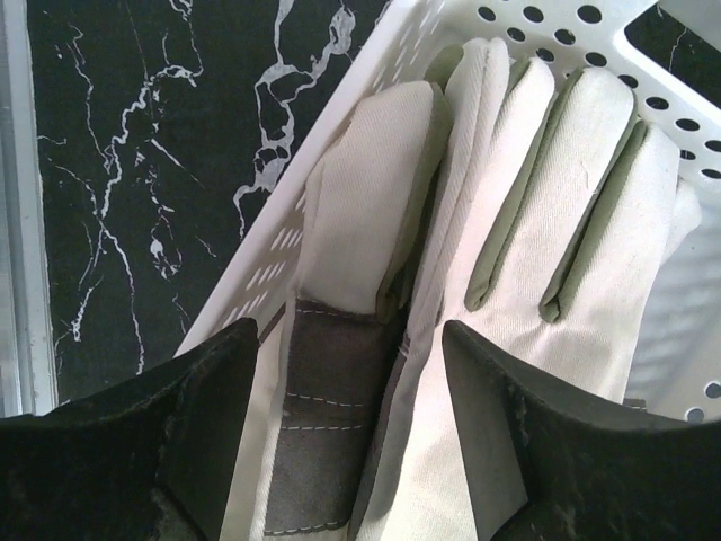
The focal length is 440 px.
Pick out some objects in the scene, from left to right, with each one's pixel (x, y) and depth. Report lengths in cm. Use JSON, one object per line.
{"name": "white work glove", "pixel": [366, 194], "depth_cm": 12.8}
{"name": "white work glove", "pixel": [560, 250], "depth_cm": 17.0}

